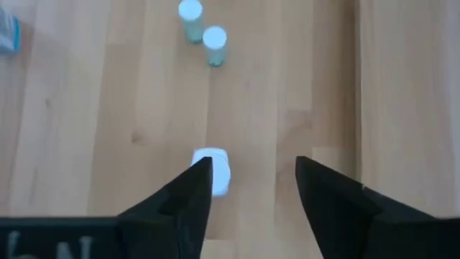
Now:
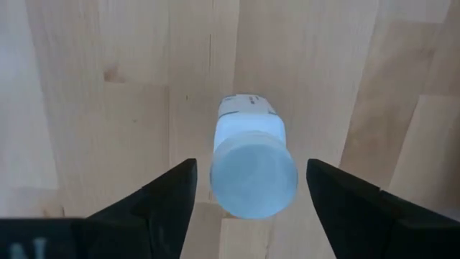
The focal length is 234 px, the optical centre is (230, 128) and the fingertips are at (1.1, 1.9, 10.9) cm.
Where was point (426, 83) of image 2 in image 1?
[313, 140]
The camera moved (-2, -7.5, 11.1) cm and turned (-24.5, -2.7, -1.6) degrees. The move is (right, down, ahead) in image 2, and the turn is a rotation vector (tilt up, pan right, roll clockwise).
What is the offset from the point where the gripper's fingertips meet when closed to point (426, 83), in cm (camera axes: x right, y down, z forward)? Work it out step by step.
In image 1: (313, 140)
Lens distortion: small
Corrected for the turn = (313, 140) rotated by (24.5, 2.7, 1.6) degrees = (333, 38)
Parallax in x = 333 - 426 = -93 px
Pixels from centre = 333 - 230 = 103 px
Depth = (focal length * move right - pixels from centre * move ahead) / parallax = (234 * (-2) - 103 * 11.1) / (-93) = (-468 - 1143.3) / (-93) = -1611.3 / (-93) = 17.3 cm
Right of the camera ~ 14.8 cm
Down from the camera ~ -3.4 cm
Offset = (right, down, depth) - fingertips = (14.8, -3.4, 17.3) - (1.1, 1.9, 10.9) = (13.7, -5.3, 6.4) cm
If I closed now, would that point be between the fingertips? no
